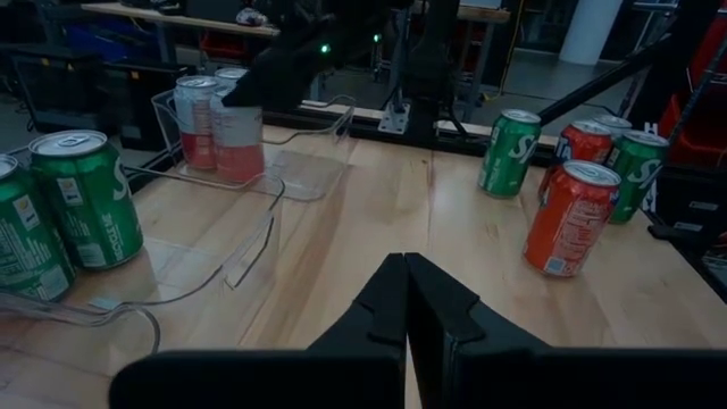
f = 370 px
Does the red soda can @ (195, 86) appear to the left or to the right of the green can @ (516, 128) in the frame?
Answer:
left
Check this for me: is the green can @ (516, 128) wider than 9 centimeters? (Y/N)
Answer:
N
